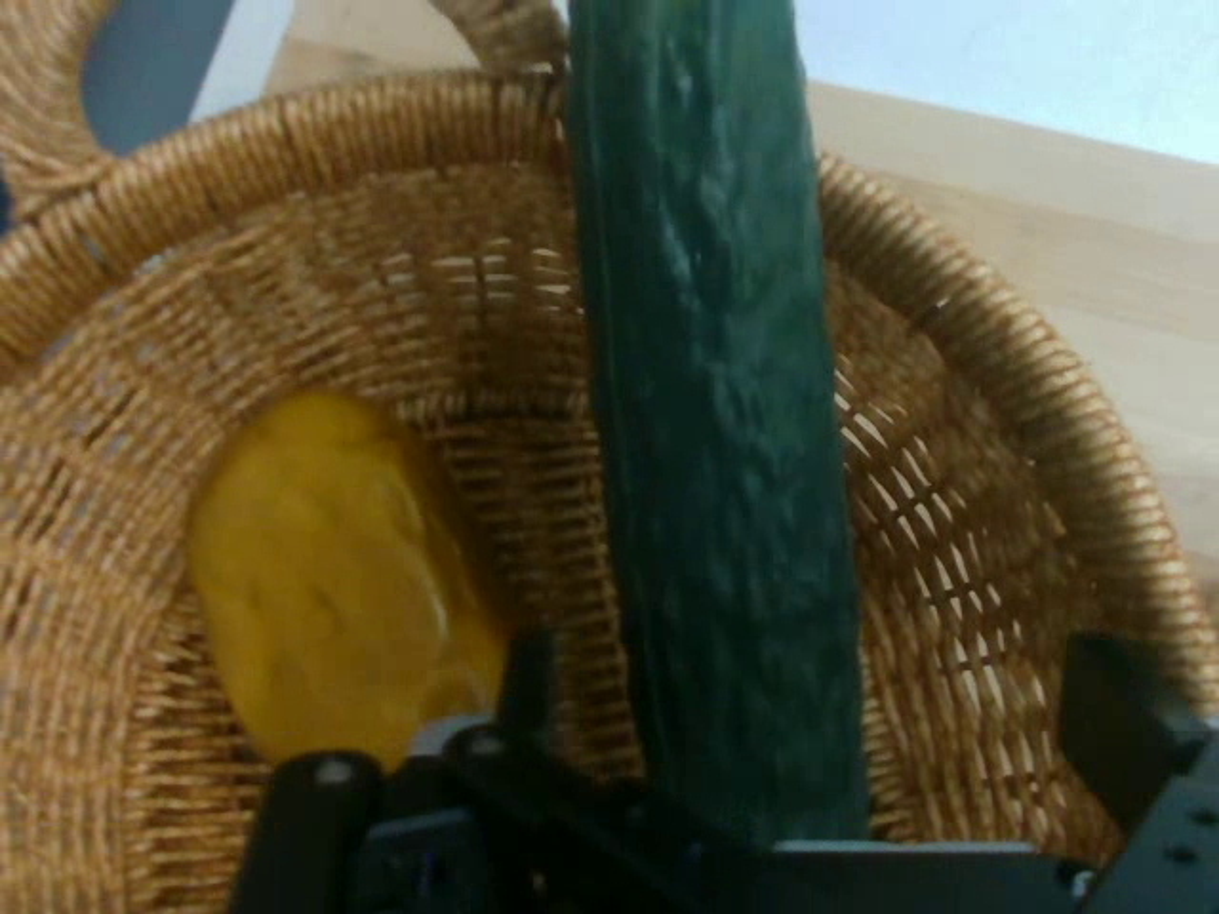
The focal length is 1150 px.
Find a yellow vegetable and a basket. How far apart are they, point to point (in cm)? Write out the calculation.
Yellow vegetable: at (334, 591), depth ≈ 22.4 cm
Basket: at (991, 476), depth ≈ 21.3 cm
Gap across the image ≈ 12.6 cm
Depth gap = 22.4 − 21.3 = 1.1 cm
Distance = √(gap across the image² + depth gap²) = √(12.6² + 1.1²) = 12.6 cm
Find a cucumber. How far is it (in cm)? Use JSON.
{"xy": [715, 438], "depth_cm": 16.4}
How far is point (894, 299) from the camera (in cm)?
20.5
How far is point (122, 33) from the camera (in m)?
0.311
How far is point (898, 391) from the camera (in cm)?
22.6
